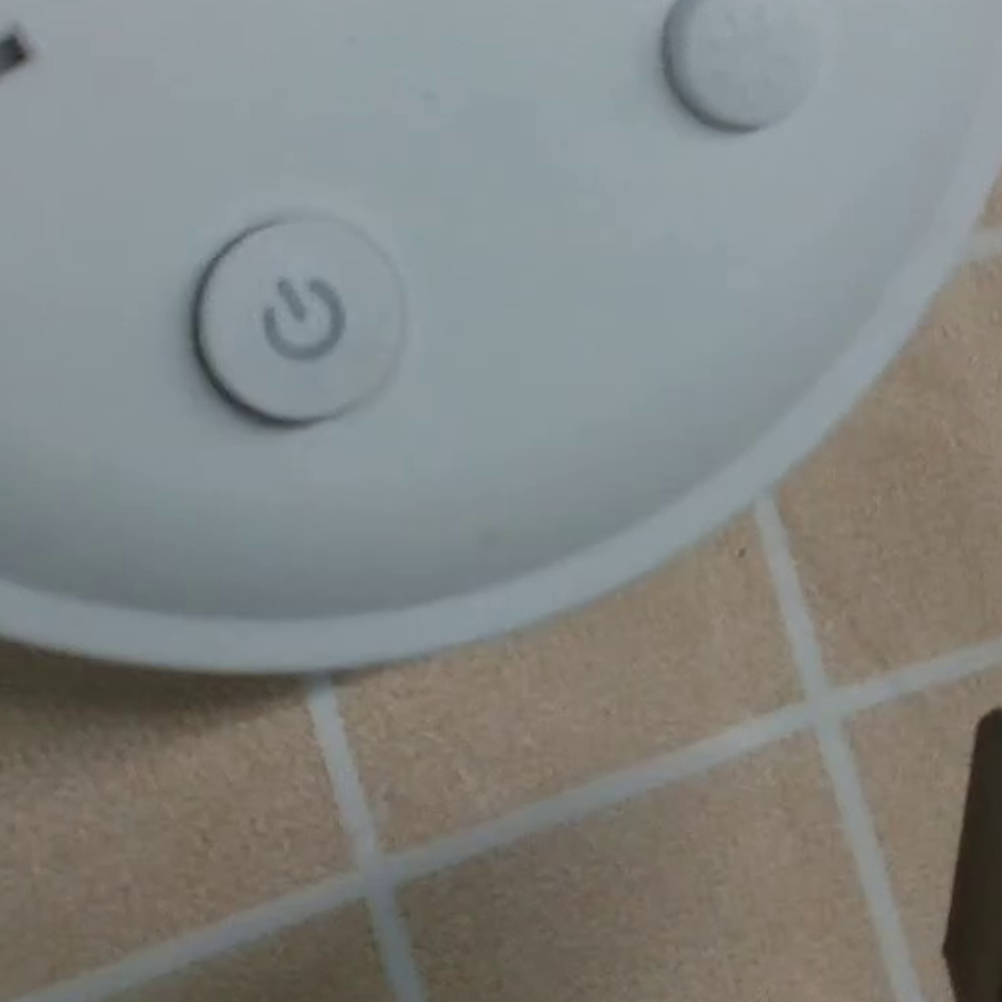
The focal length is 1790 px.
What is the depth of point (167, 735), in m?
0.16
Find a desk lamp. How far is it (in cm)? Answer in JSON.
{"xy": [508, 249], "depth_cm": 13.5}
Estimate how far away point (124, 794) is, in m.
0.16
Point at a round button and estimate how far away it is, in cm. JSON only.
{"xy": [302, 322], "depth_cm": 13.0}
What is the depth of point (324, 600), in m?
0.14
